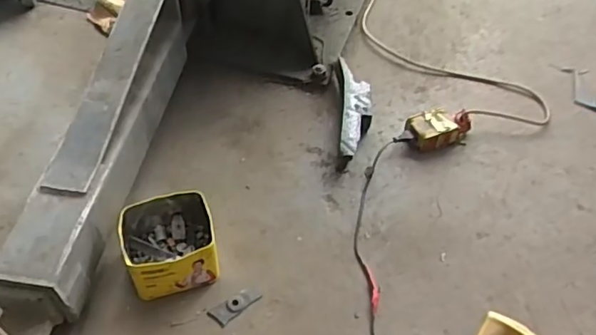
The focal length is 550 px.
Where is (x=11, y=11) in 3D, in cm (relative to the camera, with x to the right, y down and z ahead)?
(-69.2, -37.7, 133.5)

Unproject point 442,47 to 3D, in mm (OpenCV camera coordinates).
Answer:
(341, -284, 1308)

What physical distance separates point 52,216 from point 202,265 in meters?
0.225

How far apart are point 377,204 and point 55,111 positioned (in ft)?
2.183

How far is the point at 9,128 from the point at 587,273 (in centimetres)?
107.9

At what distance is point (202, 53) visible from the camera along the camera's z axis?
1.225 metres

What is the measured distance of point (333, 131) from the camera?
1110 mm

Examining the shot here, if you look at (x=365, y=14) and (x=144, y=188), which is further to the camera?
(x=365, y=14)

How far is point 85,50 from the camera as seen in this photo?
1.256m

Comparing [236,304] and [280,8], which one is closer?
[236,304]

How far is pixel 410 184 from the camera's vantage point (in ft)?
3.361

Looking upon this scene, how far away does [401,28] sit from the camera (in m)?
1.385

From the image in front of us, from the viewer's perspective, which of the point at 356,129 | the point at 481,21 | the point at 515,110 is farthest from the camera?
the point at 481,21

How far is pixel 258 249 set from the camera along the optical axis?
3.001ft

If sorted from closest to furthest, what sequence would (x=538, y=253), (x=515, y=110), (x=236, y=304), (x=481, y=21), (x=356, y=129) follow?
(x=236, y=304) → (x=538, y=253) → (x=356, y=129) → (x=515, y=110) → (x=481, y=21)

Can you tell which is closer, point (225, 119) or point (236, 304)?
point (236, 304)

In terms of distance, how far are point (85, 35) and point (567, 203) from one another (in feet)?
3.600

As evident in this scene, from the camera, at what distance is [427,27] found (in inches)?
55.44

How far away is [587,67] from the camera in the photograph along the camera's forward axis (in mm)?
1298

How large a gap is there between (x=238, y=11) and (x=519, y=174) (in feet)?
2.196

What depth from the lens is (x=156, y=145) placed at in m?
1.043

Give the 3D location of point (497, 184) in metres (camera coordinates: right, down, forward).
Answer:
(0.377, 0.032, 1.044)

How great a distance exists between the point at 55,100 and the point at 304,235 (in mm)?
605
